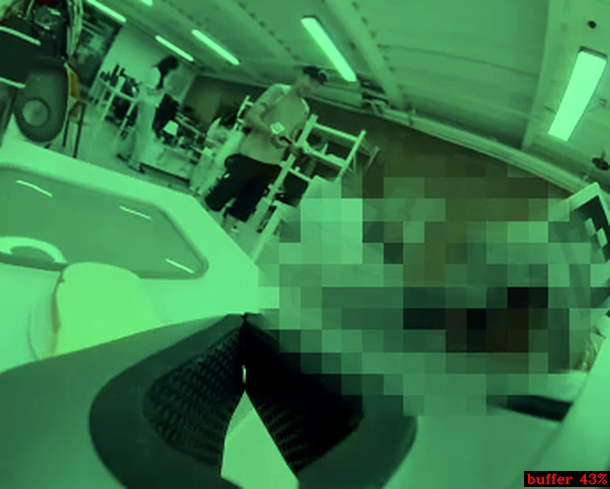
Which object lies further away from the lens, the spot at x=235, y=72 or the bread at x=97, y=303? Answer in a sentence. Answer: From the camera's viewpoint, the farther of the spot at x=235, y=72 and the bread at x=97, y=303 is the spot at x=235, y=72.
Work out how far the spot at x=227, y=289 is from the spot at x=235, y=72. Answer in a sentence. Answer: The vector from the spot at x=227, y=289 to the spot at x=235, y=72 has a length of 5.79 m.
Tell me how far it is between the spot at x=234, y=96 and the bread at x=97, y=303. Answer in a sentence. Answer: Taking depth into account, the spot at x=234, y=96 and the bread at x=97, y=303 are 5.49 m apart.
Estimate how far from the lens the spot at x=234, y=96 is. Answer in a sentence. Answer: In this image, the depth of the spot at x=234, y=96 is roughly 4.66 m.
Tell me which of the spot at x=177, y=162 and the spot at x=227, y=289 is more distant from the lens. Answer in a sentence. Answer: Between the spot at x=177, y=162 and the spot at x=227, y=289, the more distant from the lens is the spot at x=177, y=162.
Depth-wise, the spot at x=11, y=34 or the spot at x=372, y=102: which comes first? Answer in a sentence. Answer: Depth-wise, of the spot at x=11, y=34 and the spot at x=372, y=102, the nearer is the spot at x=11, y=34.
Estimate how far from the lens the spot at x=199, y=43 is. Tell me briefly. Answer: The scene depth at the spot at x=199, y=43 is 4.10 m.
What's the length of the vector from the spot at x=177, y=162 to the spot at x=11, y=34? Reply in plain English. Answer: Straight-line distance, the spot at x=177, y=162 to the spot at x=11, y=34: 3.79 m.
